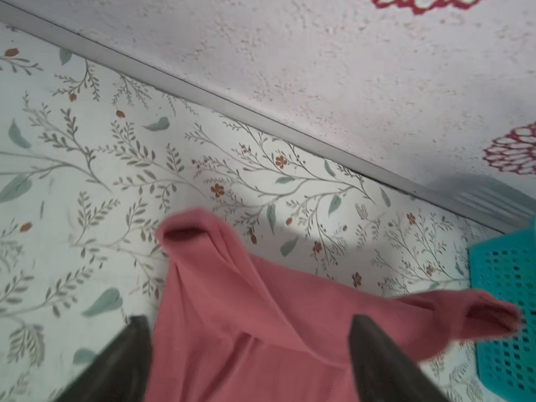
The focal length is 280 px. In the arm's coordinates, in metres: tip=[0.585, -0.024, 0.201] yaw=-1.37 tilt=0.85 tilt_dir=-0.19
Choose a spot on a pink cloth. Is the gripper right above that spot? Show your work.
Pink cloth: pixel (251, 360)
Going straight down, the gripper lands at: (173, 291)
Offset right in the picture ≈ 0.082 m
Offset up in the picture ≈ -0.065 m
Picture right, in the arm's axes = (cos(yaw), sin(yaw)) = (cos(-1.37), sin(-1.37)) = (0.199, -0.980)
Picture up, in the arm's axes = (-sin(yaw), cos(yaw)) = (0.980, 0.199)
Move = offset right × picture right + offset up × picture up = 0.082 × (0.199, -0.980) + (-0.065) × (0.980, 0.199) = (-0.047, -0.093) m
Target = tip + move = (0.585, -0.024) + (-0.047, -0.093) = (0.538, -0.117) m
Length of the move = √((-0.047)² + (-0.093)²) = 0.104 m
Lined up (within 0.02 m)? 0.104 ≥ 0.02, so no
